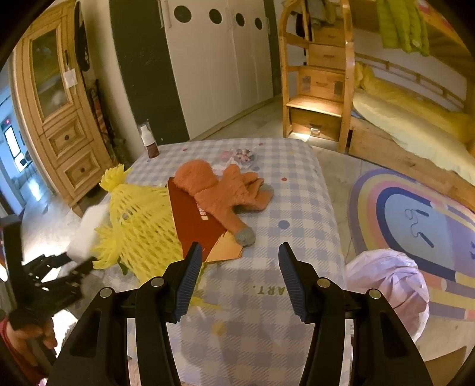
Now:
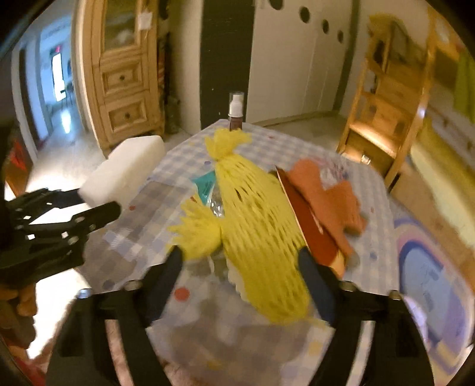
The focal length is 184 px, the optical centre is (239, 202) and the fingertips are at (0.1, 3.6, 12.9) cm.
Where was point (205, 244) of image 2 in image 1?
[109, 254]
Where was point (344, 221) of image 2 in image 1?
[228, 202]
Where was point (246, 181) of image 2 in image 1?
[122, 202]
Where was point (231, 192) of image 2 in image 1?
[113, 214]
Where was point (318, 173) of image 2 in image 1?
[208, 168]
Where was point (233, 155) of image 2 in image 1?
[116, 187]
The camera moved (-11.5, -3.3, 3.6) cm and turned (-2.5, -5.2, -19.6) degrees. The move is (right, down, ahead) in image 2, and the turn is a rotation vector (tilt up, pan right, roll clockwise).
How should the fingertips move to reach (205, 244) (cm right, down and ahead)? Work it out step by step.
In image 1: (109, 254)
Lens distortion: too large to triangulate
Estimated depth: about 14.5 cm
Right of the camera: about -2.8 cm
Down from the camera: about 3.4 cm
Offset = (right, down, depth) - fingertips = (-2.8, 3.4, 14.5) - (0.1, 3.6, 12.9) = (-2.9, -0.2, 1.6) cm
Between the fingers? no
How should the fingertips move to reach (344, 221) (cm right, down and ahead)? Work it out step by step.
In image 1: (228, 202)
Lens distortion: too large to triangulate
Estimated depth: about 19.4 cm
Right of the camera: about 12.5 cm
Down from the camera: about 2.3 cm
Offset = (right, down, depth) - fingertips = (12.5, 2.3, 19.4) - (0.1, 3.6, 12.9) = (12.4, -1.3, 6.5) cm
Between the fingers? no
